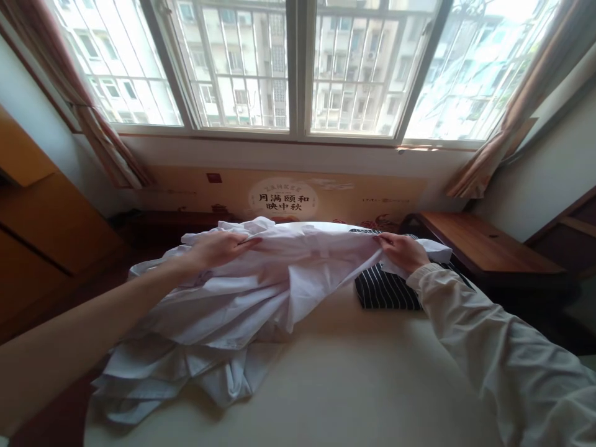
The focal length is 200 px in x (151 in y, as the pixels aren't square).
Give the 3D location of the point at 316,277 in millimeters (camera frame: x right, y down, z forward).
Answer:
(40, 150, 411)

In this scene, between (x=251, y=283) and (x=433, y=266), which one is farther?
(x=251, y=283)

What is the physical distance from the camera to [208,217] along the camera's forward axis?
68.36 inches

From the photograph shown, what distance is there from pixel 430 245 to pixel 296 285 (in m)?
0.396

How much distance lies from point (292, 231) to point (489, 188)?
63.48 inches

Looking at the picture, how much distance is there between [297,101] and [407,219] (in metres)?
1.273

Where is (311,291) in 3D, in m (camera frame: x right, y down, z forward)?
(0.026, 0.176, 0.381)

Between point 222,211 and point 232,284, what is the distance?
142.4 cm

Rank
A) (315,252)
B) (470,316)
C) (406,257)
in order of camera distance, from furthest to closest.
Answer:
(315,252), (406,257), (470,316)

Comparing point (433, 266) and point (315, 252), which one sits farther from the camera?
point (315, 252)

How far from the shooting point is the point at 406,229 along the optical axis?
5.124 ft

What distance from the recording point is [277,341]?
36.0cm

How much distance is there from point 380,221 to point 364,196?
36.6cm

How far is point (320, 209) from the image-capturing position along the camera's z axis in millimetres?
1616

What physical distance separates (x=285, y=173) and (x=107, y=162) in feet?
3.639

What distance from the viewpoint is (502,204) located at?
1.203 metres

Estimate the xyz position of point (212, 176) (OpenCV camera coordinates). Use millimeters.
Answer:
(-609, -444, 1471)

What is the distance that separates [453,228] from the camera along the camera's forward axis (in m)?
1.173

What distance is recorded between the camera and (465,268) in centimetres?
86.8

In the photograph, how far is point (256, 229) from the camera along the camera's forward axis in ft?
1.937

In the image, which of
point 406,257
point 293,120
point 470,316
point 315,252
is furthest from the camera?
point 293,120

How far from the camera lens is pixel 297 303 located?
14.02 inches

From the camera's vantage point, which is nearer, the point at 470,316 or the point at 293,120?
the point at 470,316
